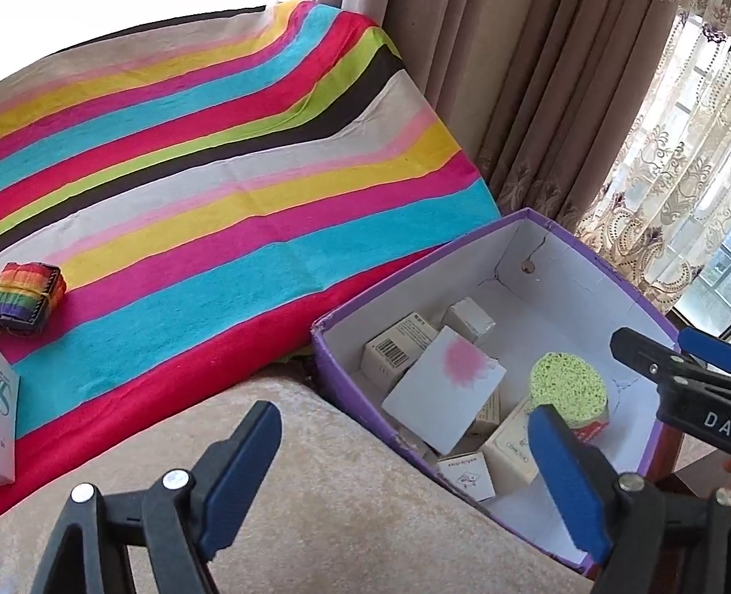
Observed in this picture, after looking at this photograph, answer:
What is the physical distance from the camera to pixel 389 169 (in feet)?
1.349

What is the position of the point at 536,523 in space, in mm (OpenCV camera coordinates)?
(150, 206, 260)

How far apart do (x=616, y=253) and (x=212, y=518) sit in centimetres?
115.7

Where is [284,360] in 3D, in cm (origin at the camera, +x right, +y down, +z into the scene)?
(-5.7, 4.3, 24.9)

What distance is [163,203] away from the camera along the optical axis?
0.319 metres

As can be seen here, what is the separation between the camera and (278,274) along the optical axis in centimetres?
27.4

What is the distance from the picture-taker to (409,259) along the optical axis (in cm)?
30.4

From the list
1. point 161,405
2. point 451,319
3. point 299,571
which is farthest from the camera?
point 451,319

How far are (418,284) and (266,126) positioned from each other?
0.313 m

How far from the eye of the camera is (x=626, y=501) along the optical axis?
0.055m

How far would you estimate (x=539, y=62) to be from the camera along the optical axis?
71.4 centimetres

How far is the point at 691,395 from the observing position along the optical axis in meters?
0.099

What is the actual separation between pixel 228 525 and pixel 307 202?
0.309 meters

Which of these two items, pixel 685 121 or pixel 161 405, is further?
pixel 685 121

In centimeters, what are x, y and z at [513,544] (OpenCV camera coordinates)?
(6.4, 11.2, 12.8)

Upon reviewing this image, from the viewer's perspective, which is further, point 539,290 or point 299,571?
point 539,290

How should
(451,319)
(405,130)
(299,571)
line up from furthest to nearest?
(405,130)
(451,319)
(299,571)

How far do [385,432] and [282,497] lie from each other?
8.8 centimetres

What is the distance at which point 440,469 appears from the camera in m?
0.253

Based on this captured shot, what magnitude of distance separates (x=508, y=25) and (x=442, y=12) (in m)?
0.400

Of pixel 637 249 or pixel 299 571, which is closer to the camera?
pixel 299 571

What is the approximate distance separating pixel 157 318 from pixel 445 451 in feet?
0.775

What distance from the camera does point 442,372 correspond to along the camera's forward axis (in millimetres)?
286
